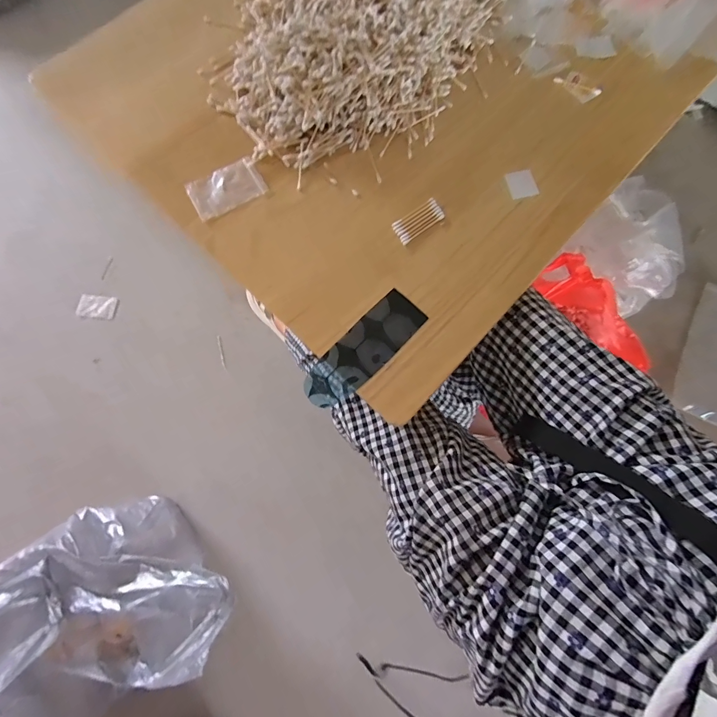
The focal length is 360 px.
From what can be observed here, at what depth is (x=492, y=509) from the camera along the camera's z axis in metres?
0.390

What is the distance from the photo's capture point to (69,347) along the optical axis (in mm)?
965

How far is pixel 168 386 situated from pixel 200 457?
0.218m

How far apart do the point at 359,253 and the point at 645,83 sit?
0.566 meters

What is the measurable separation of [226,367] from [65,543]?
51.3 cm

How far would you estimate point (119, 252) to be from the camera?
3.423ft

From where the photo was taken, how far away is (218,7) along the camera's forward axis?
0.593 m

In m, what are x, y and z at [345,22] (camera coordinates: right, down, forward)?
(-0.019, -0.464, 0.500)

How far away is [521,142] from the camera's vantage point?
0.566 meters

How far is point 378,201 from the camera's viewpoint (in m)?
0.508

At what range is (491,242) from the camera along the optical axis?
500mm

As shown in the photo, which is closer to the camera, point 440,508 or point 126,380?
point 440,508

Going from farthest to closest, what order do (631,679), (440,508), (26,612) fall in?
(26,612) > (440,508) > (631,679)

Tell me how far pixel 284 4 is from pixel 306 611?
4.158 feet

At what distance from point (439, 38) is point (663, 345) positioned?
115.3 cm

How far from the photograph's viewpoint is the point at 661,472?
0.356m

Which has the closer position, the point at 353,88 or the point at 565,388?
the point at 565,388

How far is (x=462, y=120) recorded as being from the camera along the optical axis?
55.2 centimetres

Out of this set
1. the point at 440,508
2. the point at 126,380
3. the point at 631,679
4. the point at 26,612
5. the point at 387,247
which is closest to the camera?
the point at 631,679

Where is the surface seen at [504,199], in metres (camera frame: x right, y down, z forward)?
(0.209, -0.227, 0.524)

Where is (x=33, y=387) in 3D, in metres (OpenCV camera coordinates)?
(-0.842, 0.074, 0.920)

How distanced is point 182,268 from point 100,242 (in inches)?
10.58

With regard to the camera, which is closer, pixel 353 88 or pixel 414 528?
pixel 414 528
